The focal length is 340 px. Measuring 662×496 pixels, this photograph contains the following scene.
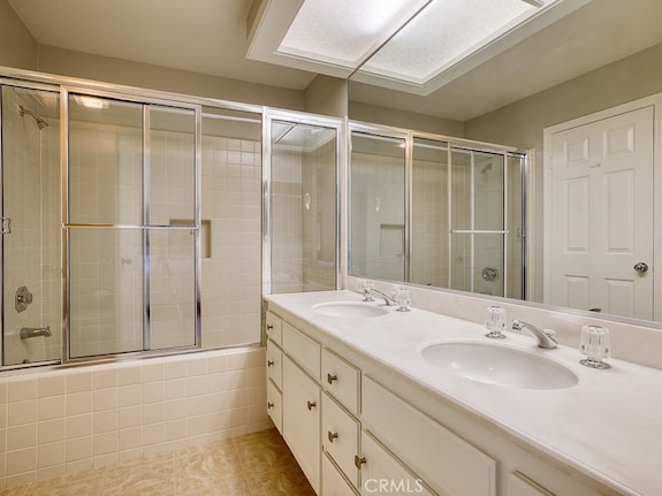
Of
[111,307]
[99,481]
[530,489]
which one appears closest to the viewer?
[530,489]

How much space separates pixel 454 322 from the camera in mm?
1389

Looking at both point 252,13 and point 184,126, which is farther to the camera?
point 184,126

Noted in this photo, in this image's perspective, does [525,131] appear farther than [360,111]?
No

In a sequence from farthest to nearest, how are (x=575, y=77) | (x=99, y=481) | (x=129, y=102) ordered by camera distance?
(x=129, y=102) > (x=99, y=481) > (x=575, y=77)

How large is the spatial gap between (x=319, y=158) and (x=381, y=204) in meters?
0.68

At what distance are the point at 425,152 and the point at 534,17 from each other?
0.69m

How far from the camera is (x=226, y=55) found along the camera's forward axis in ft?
8.70

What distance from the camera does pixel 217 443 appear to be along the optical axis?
2.07 meters

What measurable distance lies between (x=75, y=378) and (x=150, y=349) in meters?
0.39

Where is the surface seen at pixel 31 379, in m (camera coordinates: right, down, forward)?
(-1.49, 0.66, 1.75)

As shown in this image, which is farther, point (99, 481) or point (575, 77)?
point (99, 481)

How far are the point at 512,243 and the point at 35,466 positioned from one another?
248 centimetres

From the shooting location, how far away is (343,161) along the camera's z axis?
2.43m

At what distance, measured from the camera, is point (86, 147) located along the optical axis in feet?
8.06

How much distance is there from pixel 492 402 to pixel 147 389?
193 cm

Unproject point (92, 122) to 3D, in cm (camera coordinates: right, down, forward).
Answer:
(-159, -84, 233)

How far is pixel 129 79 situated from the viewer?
2.70 meters

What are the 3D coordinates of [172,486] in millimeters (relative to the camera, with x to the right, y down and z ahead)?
(-777, 1168, 1703)

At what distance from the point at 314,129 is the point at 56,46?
1950 mm

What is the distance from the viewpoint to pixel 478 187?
1430 millimetres

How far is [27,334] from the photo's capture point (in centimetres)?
197

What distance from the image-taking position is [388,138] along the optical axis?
208cm
